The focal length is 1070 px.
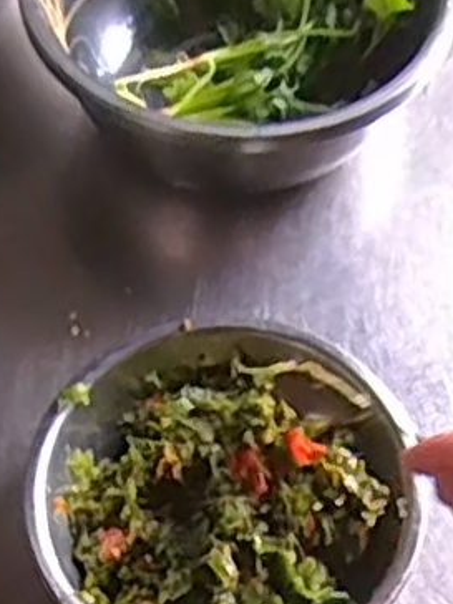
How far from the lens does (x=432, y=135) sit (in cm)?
69.7

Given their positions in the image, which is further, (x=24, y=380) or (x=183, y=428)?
(x=24, y=380)

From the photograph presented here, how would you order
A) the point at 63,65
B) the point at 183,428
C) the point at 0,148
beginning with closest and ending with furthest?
the point at 183,428
the point at 63,65
the point at 0,148

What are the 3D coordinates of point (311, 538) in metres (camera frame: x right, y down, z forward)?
(0.041, 0.113, 0.502)

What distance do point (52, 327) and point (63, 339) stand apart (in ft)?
0.034

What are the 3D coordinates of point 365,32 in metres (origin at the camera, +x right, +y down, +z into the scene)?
(0.085, -0.162, 0.673)

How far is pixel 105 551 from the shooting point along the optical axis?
1.622 feet

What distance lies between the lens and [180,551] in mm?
496

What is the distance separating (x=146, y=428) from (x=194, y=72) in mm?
238

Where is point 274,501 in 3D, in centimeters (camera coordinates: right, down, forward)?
(2.3, 9.7, 51.0)

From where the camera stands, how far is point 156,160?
66.1 centimetres

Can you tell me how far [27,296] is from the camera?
0.623 metres

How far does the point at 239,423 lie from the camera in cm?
51.0

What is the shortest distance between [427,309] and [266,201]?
0.390ft

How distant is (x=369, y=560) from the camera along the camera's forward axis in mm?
509

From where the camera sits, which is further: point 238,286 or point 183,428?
point 238,286

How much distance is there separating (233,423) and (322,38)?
274 mm

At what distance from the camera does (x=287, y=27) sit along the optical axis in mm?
686

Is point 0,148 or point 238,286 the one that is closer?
point 238,286

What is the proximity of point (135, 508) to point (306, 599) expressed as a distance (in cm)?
9.1

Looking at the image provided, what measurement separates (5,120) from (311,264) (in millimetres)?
246

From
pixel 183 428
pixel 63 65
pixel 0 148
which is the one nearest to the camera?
pixel 183 428

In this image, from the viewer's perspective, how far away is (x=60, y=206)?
0.719 metres
